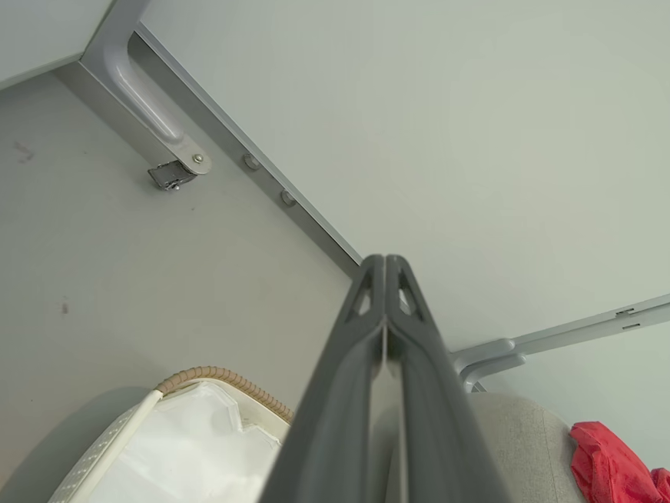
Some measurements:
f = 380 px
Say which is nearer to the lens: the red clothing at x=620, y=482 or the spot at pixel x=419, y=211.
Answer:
That's the red clothing at x=620, y=482.
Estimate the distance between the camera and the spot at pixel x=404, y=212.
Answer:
The depth is 69.3 cm.
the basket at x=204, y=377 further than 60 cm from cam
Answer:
No
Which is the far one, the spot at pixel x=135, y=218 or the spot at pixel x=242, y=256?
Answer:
The farther one is the spot at pixel x=242, y=256.
